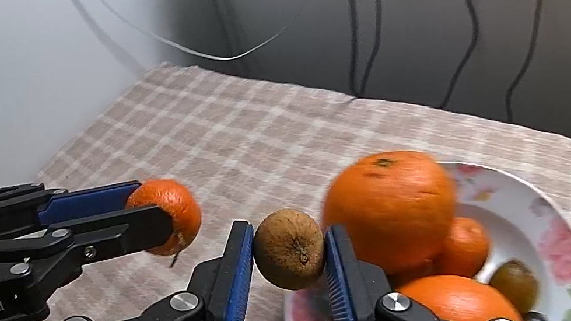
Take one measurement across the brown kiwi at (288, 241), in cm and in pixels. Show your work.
Real span ≈ 2.8 cm
Edges: (288, 208), (288, 290)
Span in pixels = 290 - 208 = 82 px
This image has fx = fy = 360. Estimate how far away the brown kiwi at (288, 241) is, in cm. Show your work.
Distance = focal length · real span / span in pixels = 360 · 2.8 / 82 = 12.3 cm
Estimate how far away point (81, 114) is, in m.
0.450
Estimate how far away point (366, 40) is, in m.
0.476
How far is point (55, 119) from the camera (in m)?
0.416
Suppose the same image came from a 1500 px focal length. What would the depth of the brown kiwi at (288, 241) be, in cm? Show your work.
Distance = focal length · real span / span in pixels = 1500 · 2.8 / 82 = 51.2 cm
